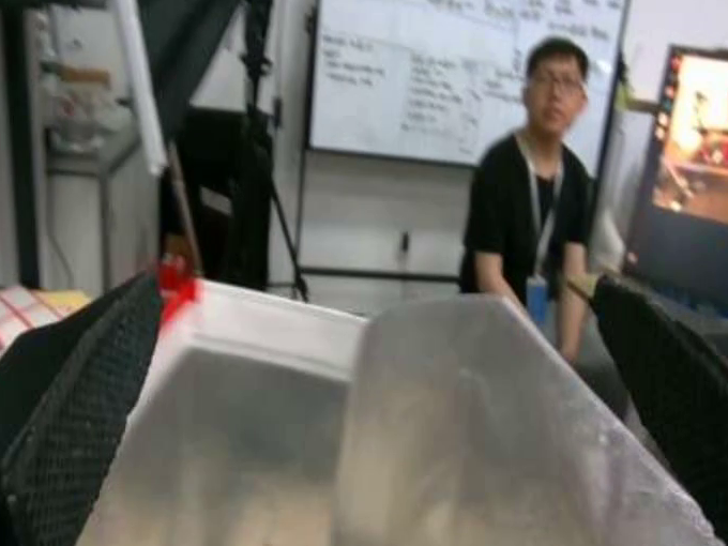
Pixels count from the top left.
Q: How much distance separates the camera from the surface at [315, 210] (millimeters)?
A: Depth: 2619 millimeters.
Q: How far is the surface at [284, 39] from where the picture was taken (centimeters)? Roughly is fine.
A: 232 centimeters, roughly.
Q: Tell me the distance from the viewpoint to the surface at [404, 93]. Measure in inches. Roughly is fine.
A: The depth is 93 inches.
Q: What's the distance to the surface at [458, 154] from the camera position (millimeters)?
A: It's roughly 2498 millimeters from the lens.
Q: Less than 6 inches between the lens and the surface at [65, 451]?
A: yes
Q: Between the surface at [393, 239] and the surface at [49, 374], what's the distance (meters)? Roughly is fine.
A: Just about 2.67 meters.
